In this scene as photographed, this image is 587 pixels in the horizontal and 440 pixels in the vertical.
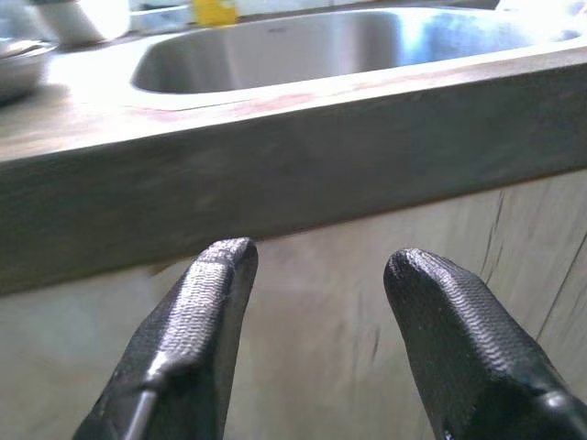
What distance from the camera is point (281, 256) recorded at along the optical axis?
274 mm

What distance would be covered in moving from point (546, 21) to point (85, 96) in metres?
0.462

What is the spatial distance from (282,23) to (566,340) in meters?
0.629

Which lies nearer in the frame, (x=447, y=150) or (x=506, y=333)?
(x=506, y=333)

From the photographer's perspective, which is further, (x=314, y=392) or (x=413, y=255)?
(x=314, y=392)

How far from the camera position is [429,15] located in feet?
1.869

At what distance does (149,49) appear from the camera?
1.563 ft

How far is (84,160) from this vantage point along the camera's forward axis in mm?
188

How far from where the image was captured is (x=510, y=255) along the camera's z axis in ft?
1.111

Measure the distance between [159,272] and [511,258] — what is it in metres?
0.304

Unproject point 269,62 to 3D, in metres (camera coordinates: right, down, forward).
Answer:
(-0.048, -0.276, 0.650)

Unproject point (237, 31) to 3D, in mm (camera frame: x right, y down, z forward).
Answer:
(-99, -314, 615)

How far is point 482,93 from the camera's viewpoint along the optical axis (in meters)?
0.219

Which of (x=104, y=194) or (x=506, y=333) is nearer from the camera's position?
(x=506, y=333)

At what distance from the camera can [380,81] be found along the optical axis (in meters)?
0.235

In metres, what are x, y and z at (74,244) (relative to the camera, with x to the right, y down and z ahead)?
(-0.128, 0.013, 0.214)

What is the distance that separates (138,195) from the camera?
0.206 m

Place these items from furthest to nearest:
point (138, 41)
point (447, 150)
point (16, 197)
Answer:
point (138, 41), point (447, 150), point (16, 197)

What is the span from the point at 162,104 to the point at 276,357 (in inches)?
9.39

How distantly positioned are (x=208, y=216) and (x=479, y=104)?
17.6cm

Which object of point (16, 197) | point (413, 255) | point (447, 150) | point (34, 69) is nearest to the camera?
point (413, 255)

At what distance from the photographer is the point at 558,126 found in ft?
0.812
